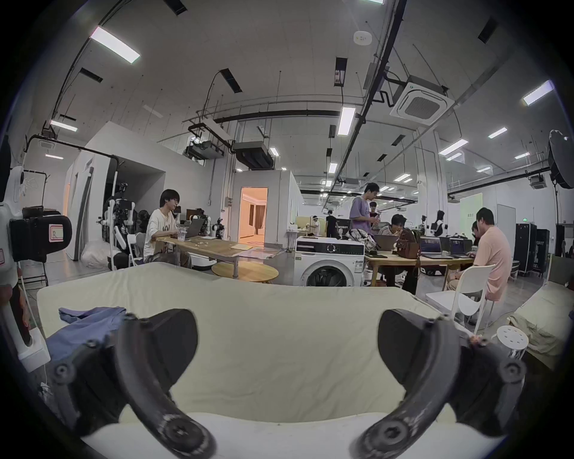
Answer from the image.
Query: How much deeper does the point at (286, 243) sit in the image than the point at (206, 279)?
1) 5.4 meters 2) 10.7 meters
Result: 1
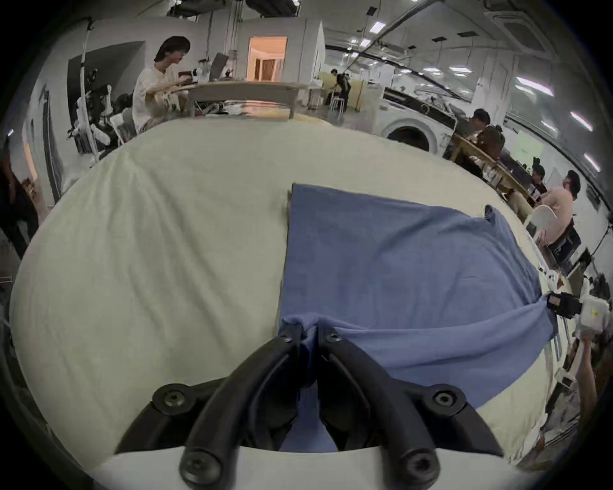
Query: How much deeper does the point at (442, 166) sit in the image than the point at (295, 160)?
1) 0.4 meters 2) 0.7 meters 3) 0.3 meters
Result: 3
